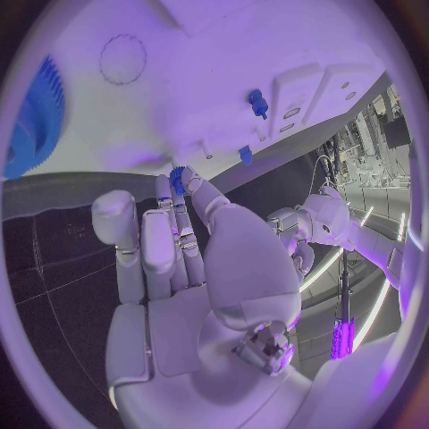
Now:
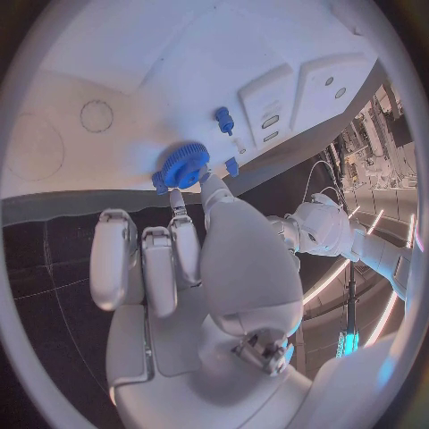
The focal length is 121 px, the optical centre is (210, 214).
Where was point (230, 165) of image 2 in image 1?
[244, 153]
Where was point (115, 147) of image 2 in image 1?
[133, 113]
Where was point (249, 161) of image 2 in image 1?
[261, 150]
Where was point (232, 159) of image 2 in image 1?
[246, 147]
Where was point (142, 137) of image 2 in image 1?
[169, 105]
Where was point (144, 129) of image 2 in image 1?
[174, 95]
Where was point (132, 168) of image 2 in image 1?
[146, 147]
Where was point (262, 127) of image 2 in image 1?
[283, 117]
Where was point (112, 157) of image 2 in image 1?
[125, 128]
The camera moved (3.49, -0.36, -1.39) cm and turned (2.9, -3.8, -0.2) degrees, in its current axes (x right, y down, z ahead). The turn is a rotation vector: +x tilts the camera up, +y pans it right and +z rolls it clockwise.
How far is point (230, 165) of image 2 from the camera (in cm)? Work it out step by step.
In image 1: (244, 153)
Lens distortion: too large to triangulate
Depth ≈ 20.0 cm
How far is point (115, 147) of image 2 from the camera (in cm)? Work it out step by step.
In image 1: (133, 113)
Lens distortion: too large to triangulate
Depth ≈ 7.8 cm
